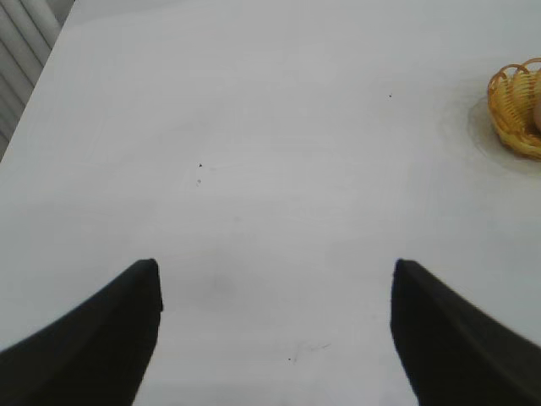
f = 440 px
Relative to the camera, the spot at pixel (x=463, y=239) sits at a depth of 14.6 in.
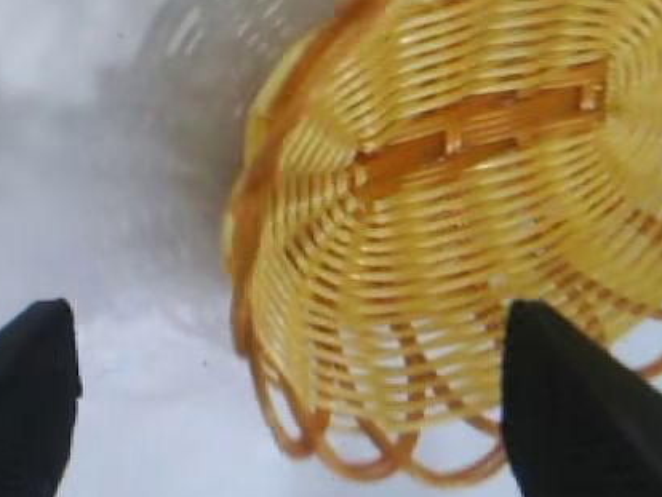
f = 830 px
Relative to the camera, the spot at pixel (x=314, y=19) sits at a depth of 6.9 in.
